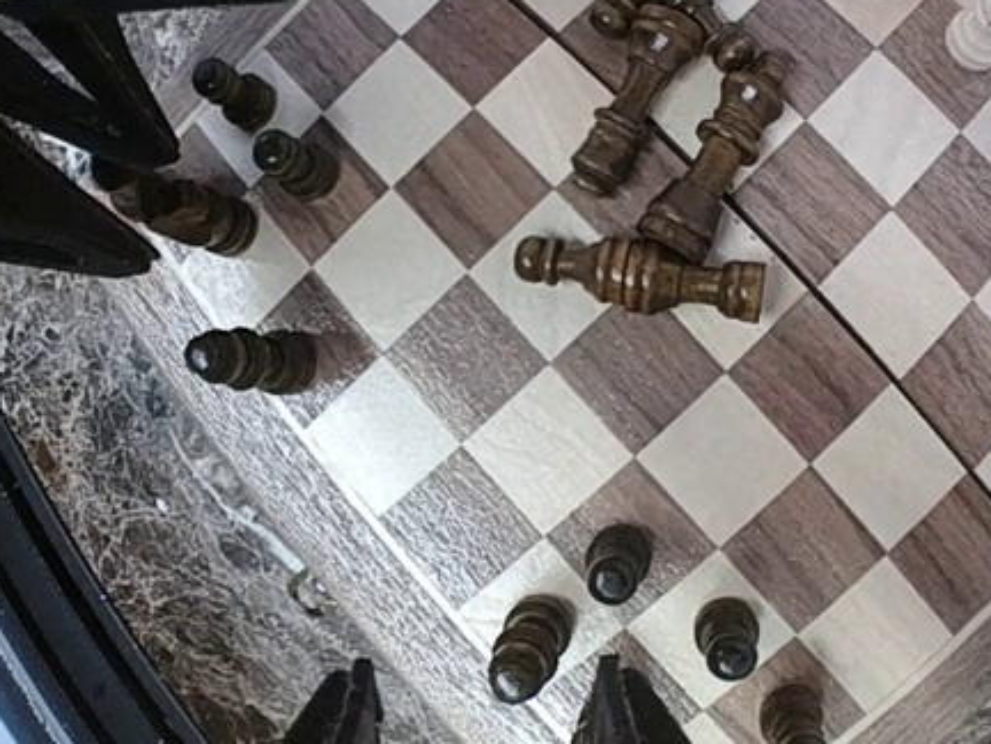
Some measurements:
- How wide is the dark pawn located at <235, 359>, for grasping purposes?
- 1.4 centimetres
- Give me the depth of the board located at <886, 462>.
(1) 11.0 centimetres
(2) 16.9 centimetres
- 2
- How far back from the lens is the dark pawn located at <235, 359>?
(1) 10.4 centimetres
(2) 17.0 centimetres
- 2
